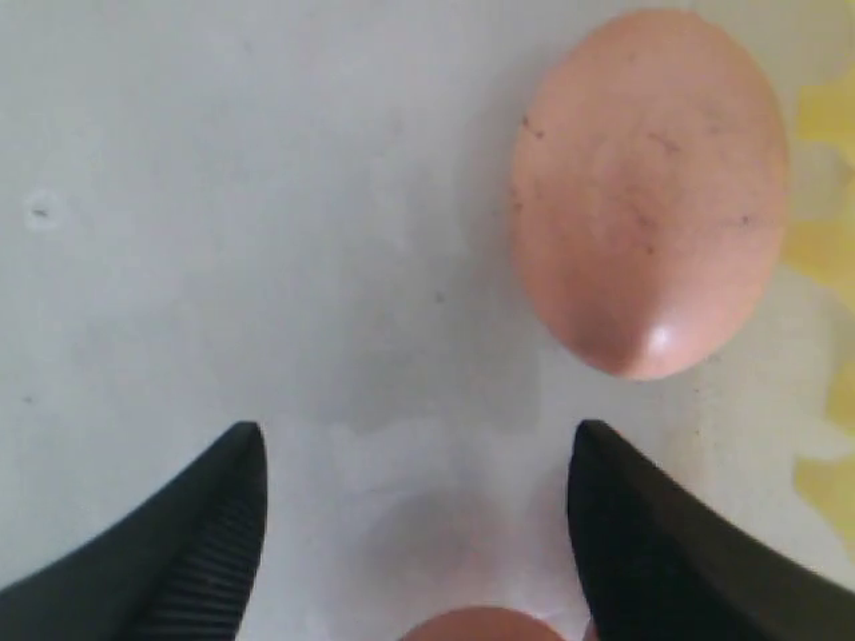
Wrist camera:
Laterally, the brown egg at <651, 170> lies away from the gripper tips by 3 centimetres right.
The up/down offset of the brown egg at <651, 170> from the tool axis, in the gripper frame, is 5 centimetres up.
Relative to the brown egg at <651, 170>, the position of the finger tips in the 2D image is lower.
